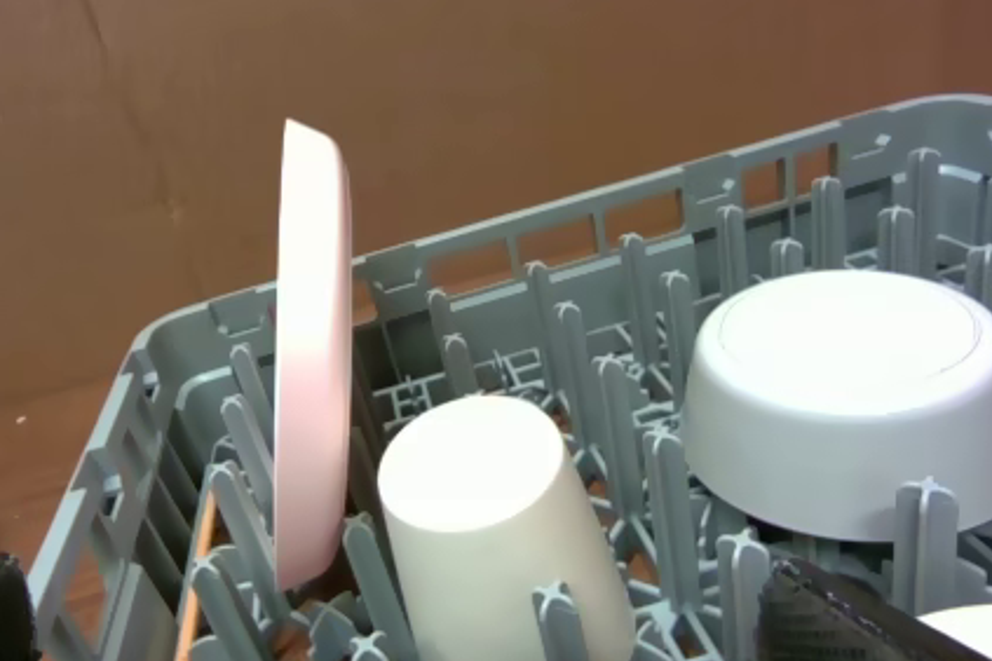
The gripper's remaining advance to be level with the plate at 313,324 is 5.3in.
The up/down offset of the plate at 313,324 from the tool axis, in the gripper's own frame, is 1.0in down.
